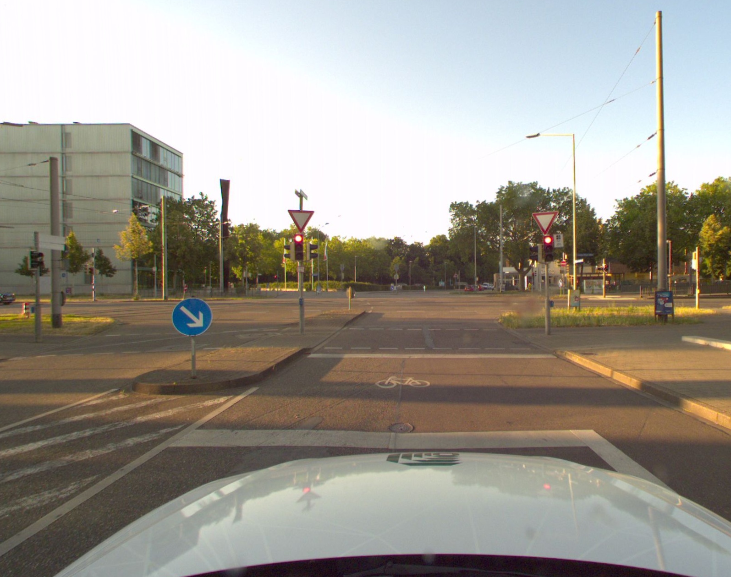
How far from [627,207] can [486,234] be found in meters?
25.2

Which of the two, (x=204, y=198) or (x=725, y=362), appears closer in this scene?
(x=725, y=362)

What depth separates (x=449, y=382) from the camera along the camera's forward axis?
720 cm

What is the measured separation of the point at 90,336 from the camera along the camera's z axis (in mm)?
17058

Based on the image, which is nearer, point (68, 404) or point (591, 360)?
point (68, 404)

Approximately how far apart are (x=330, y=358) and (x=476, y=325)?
8.83 metres

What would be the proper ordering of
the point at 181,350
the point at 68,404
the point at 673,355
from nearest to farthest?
the point at 68,404, the point at 673,355, the point at 181,350

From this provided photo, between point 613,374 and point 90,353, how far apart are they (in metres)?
12.7

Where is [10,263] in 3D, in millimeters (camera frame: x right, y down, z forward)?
(-53934, -3929, 75768)

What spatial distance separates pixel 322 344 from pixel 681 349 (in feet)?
28.5

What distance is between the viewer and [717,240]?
43.0 metres

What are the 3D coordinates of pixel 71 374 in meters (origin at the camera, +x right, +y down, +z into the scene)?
(-5.53, 1.62, 9.26)

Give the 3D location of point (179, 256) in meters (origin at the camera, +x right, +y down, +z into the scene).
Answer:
(-24.57, -4.25, 63.71)

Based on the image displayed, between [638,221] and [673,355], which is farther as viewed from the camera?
[638,221]

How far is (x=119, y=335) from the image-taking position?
16972mm

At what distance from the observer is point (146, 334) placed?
56.0 feet

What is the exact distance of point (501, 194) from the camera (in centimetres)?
6403

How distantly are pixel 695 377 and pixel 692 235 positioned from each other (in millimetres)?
68120

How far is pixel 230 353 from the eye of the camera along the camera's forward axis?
9.93 metres

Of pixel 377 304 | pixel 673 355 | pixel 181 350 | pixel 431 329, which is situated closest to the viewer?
pixel 673 355

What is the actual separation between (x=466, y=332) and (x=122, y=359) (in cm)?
979

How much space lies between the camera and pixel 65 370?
979cm

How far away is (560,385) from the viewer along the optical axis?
6682mm
